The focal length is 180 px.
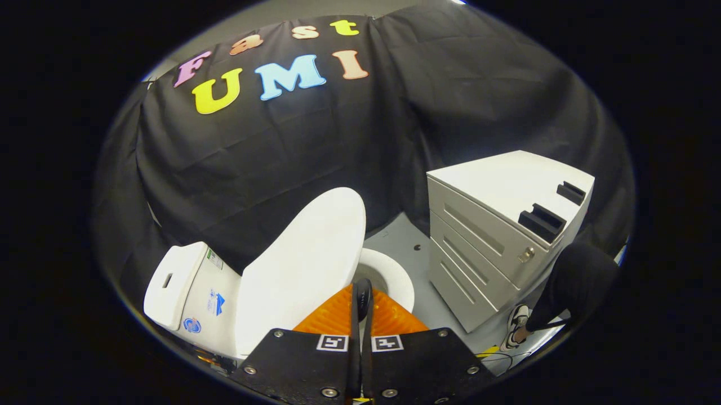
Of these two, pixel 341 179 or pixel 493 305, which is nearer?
pixel 493 305

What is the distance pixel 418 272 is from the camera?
2.636 feet

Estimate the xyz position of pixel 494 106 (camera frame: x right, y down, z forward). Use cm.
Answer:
(58.1, -53.7, 53.9)

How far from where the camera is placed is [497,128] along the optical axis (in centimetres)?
59.4

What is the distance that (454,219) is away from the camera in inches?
15.98

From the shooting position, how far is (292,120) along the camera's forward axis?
80.0 cm

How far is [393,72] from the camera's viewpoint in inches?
33.16

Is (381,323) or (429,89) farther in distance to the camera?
(429,89)

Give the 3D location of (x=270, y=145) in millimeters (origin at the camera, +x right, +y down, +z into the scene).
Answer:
(-482, -373, 798)

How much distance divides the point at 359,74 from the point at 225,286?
1328 mm

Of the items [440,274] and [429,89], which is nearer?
[440,274]

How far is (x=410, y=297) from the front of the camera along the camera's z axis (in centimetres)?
29.4

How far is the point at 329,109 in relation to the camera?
85.7cm

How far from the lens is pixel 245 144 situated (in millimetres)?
738

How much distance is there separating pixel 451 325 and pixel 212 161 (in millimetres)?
1369

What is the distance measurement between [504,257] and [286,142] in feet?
3.281

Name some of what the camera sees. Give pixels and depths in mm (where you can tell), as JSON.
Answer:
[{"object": "white drawer cabinet", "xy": [495, 235], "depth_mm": 268}, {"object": "white tank", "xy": [180, 286]}, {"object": "white toilet lid", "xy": [305, 269]}]

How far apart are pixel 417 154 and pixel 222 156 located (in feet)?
3.802
